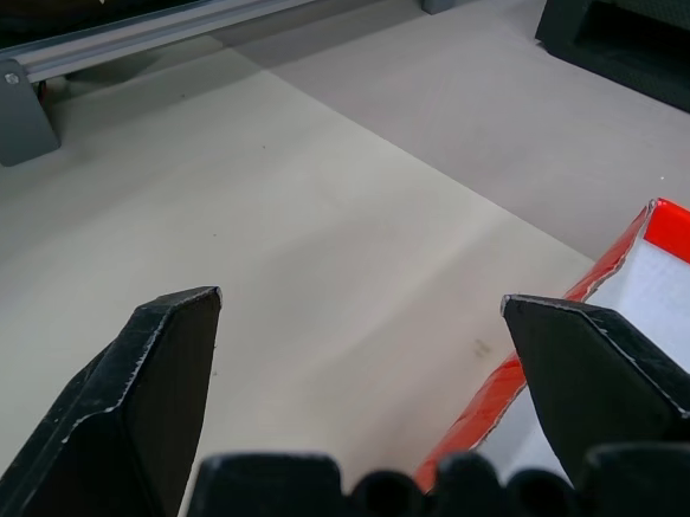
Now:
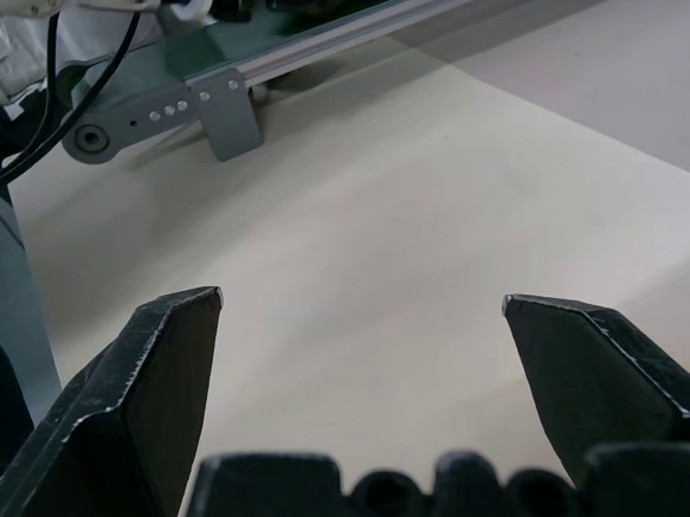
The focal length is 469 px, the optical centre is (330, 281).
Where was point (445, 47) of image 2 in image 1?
[262, 50]
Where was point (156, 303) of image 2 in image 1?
on the gripper
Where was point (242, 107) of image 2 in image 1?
[27, 104]
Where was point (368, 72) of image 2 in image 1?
[182, 70]
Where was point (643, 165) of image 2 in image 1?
[432, 180]
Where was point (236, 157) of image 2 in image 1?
[26, 161]
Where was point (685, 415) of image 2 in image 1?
on the gripper
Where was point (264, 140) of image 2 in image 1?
[61, 141]
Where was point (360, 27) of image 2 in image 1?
[165, 25]
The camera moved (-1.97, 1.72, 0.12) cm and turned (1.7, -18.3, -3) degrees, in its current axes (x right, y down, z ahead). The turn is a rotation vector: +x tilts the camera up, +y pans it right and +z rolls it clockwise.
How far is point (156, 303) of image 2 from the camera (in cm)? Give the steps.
Match in image 1: it moves with the camera, so can't triangulate
Depth ≈ 7.8 cm
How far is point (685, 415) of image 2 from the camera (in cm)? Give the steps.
Match in image 1: it moves with the camera, so can't triangulate
Depth ≈ 5.9 cm
